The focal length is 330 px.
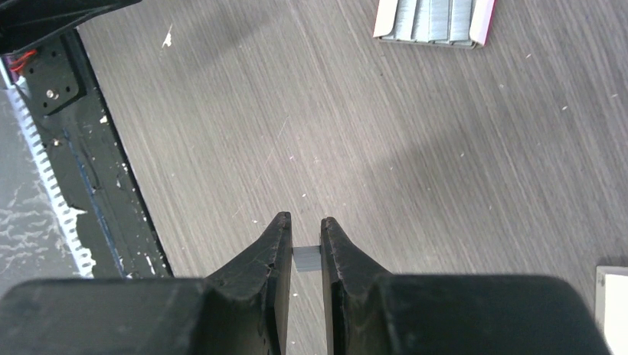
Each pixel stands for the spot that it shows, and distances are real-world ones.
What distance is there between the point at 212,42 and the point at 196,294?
1.007ft

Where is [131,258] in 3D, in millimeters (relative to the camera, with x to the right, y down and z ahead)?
(-202, 90, 362)

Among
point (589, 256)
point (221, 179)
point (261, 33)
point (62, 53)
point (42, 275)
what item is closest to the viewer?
point (589, 256)

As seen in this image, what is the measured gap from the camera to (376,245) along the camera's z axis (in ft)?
0.907

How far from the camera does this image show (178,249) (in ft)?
1.120

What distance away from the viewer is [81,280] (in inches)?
1.33

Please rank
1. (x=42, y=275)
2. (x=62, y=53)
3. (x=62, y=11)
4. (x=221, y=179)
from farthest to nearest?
(x=42, y=275) → (x=62, y=53) → (x=221, y=179) → (x=62, y=11)

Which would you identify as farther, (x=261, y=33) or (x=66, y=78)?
(x=66, y=78)

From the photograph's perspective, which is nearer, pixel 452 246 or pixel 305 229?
pixel 452 246

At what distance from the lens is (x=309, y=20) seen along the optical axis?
0.885 feet

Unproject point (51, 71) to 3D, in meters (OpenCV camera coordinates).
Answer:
(-0.282, -0.114, 0.353)

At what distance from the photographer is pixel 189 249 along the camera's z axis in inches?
13.28

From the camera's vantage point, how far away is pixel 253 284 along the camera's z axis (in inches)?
2.83

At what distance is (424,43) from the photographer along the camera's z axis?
24.2cm

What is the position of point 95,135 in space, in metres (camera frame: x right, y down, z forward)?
(-0.237, -0.046, 0.356)

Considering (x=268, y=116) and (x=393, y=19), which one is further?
(x=268, y=116)

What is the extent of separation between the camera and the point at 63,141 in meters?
0.368

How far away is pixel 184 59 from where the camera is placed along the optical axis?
31.1 cm

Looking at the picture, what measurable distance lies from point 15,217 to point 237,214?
319 mm

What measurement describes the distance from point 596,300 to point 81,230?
1.607ft

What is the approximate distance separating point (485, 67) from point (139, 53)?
1.018 ft

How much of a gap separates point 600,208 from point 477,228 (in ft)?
0.258

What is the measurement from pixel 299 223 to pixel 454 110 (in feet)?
0.514
